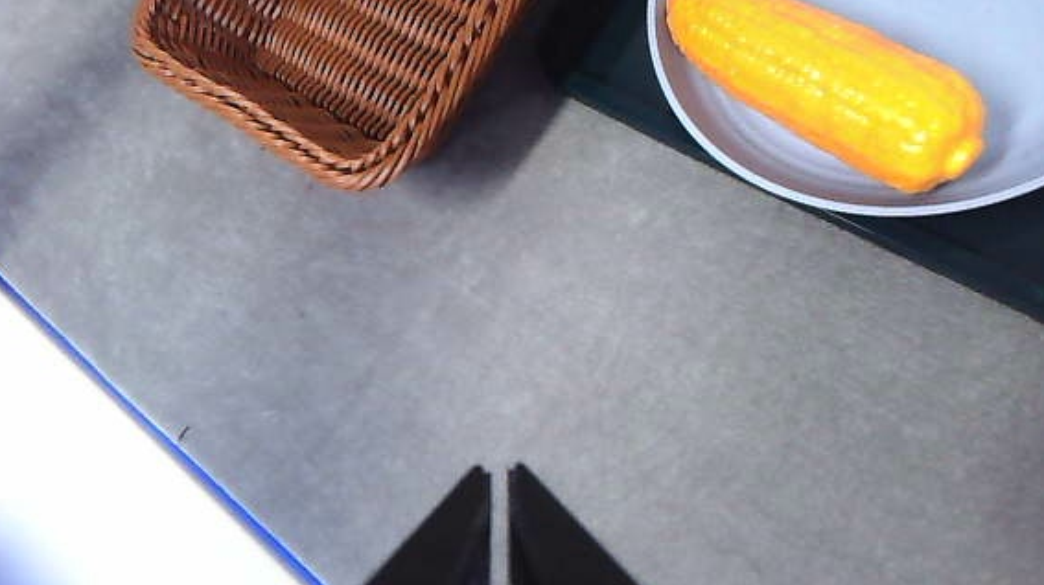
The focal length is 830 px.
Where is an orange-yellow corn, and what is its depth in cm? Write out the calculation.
Position in the image: (895, 113)
Opposite edges: (668, 0), (978, 155)
Span in the image = √((978 − 668)² + (155 − 0)²) = 347 px
Real span ≈ 13.3 cm
Depth = focal length × real span / span in the image = 830 × 13.3 / 347 = 31.8 cm
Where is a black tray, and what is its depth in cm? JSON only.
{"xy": [1006, 251], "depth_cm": 30.6}
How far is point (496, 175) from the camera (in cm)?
39.8
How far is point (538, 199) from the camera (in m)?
0.386
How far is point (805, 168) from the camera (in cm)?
33.5
